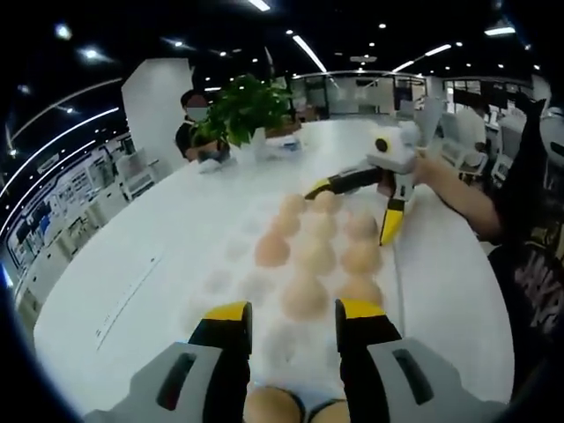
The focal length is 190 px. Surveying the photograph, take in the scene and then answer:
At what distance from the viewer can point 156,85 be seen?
193.2cm

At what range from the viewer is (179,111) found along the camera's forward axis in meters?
2.52

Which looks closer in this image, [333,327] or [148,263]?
[333,327]

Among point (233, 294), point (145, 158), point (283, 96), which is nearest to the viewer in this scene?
point (233, 294)

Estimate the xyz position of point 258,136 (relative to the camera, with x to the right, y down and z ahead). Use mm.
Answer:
(-111, -283, 629)

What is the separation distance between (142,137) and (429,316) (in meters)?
3.71

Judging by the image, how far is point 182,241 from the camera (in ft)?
1.09

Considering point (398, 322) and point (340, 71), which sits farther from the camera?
point (340, 71)

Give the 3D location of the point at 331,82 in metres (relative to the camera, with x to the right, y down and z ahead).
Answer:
(1.360, -4.214, 4.771)

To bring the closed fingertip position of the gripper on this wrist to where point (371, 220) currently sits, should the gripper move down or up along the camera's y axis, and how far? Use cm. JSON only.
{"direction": "up", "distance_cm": 4.3}

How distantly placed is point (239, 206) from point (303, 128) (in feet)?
3.71

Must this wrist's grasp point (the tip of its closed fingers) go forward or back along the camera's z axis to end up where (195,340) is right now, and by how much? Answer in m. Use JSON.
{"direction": "back", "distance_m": 0.070}

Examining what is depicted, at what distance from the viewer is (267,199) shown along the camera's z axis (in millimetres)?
345

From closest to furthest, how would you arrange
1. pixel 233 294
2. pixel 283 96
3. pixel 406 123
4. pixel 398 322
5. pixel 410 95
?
pixel 398 322, pixel 233 294, pixel 406 123, pixel 283 96, pixel 410 95

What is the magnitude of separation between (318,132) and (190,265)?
1047mm

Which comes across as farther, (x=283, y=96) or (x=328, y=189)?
(x=283, y=96)

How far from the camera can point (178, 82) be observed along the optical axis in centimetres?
231.6

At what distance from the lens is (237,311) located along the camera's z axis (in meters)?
0.09

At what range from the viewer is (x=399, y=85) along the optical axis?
4025 millimetres

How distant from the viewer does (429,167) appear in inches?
10.07

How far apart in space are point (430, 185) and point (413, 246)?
0.14 metres

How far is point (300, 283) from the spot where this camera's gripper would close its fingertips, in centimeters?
4.7

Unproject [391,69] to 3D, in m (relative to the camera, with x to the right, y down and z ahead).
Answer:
(3.209, -4.543, 3.832)

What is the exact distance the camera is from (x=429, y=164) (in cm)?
25.6

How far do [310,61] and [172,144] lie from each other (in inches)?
179.11

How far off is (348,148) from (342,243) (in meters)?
0.56

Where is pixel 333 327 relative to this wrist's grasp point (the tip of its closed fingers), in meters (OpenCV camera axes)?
(0.040, 0.046, 0.010)
